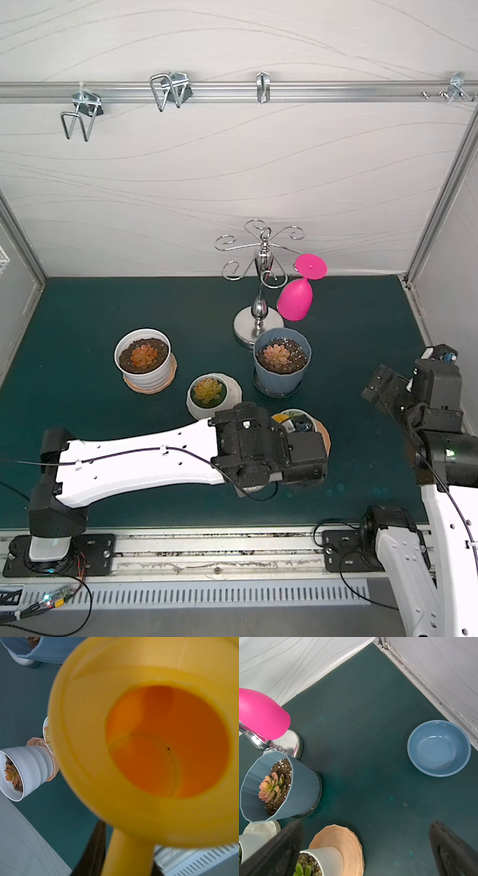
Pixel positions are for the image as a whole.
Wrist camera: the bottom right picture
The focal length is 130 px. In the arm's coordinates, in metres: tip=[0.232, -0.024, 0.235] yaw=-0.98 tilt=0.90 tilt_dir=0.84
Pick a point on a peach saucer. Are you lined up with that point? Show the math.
Peach saucer: pixel (343, 841)
Where the gripper would land if lowered vertically: (393, 821)
Offset right in the picture ≈ -0.114 m
Offset up in the picture ≈ -0.042 m
Picture right, in the arm's axes = (cos(yaw), sin(yaw)) = (cos(-0.98), sin(-0.98)) = (0.557, -0.830)
Picture up, in the arm's axes = (-sin(yaw), cos(yaw)) = (0.830, 0.557)
Move = offset right × picture right + offset up × picture up = -0.114 × (0.557, -0.830) + (-0.042) × (0.830, 0.557) = (-0.098, 0.071) m
Target = tip + move = (0.232, -0.024) + (-0.098, 0.071) = (0.134, 0.047) m
Length of the move = √((-0.098)² + 0.071²) = 0.121 m
Lined up (within 0.02 m)? 0.121 ≥ 0.02, so no
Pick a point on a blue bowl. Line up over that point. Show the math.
Blue bowl: pixel (413, 761)
Where the gripper would land if lowered vertically: (393, 821)
Offset right in the picture ≈ 0.056 m
Offset up in the picture ≈ 0.115 m
Picture right, in the arm's axes = (cos(yaw), sin(yaw)) = (cos(-0.98), sin(-0.98)) = (0.557, -0.830)
Picture up, in the arm's axes = (-sin(yaw), cos(yaw)) = (0.830, 0.557)
Move = offset right × picture right + offset up × picture up = 0.056 × (0.557, -0.830) + 0.115 × (0.830, 0.557) = (0.127, 0.018) m
Target = tip + move = (0.232, -0.024) + (0.127, 0.018) = (0.359, -0.006) m
Length of the move = √(0.127² + 0.018²) = 0.128 m
Lined up before moving (within 0.02 m)? 0.128 ≥ 0.02, so no
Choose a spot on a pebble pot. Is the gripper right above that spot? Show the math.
Pebble pot: pixel (327, 856)
Where the gripper would land if lowered vertically: (393, 821)
Offset right in the picture ≈ -0.126 m
Offset up in the picture ≈ -0.058 m
Picture right, in the arm's axes = (cos(yaw), sin(yaw)) = (cos(-0.98), sin(-0.98)) = (0.557, -0.830)
Picture up, in the arm's axes = (-sin(yaw), cos(yaw)) = (0.830, 0.557)
Move = offset right × picture right + offset up × picture up = -0.126 × (0.557, -0.830) + (-0.058) × (0.830, 0.557) = (-0.118, 0.072) m
Target = tip + move = (0.232, -0.024) + (-0.118, 0.072) = (0.114, 0.048) m
Length of the move = √((-0.118)² + 0.072²) = 0.138 m
Lined up (within 0.02 m)? 0.138 ≥ 0.02, so no
